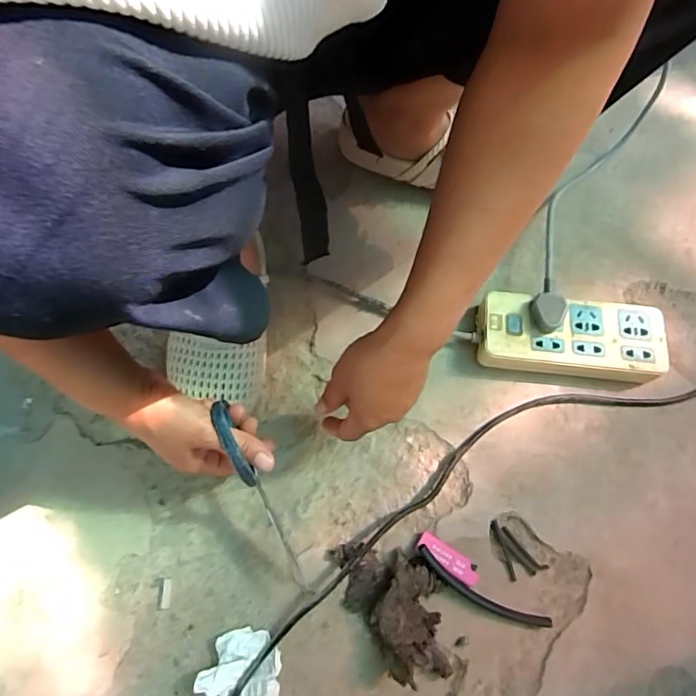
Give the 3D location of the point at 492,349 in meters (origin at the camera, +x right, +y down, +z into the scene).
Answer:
(0.148, 0.002, 0.511)

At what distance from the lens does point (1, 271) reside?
0.151m

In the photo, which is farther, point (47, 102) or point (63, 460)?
point (63, 460)

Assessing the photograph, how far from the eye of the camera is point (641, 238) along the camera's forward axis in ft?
1.988

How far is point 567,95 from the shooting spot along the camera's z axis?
26.4cm

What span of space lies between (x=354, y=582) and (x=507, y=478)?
0.596 ft

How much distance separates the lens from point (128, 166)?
5.72 inches

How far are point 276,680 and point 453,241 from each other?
41.3 centimetres

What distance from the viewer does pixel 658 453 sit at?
1.670 feet

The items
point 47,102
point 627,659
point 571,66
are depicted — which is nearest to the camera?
point 47,102

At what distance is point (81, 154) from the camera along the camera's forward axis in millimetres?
135

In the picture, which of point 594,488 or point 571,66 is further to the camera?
point 594,488

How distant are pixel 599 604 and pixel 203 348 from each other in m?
0.454

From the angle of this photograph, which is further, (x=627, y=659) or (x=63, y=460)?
(x=63, y=460)

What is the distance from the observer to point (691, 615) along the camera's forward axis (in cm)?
46.1

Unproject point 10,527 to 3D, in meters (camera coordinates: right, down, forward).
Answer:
(-0.338, 0.180, 0.501)

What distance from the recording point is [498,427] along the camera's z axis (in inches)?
20.32

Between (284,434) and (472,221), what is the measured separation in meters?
0.316

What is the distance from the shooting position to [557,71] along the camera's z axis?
255mm

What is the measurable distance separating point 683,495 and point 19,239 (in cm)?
57.3

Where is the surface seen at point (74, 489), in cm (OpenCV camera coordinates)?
(-28.4, 14.7, 52.0)

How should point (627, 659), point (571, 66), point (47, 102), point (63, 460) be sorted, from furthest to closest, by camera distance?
1. point (63, 460)
2. point (627, 659)
3. point (571, 66)
4. point (47, 102)

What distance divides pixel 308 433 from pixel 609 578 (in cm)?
32.1
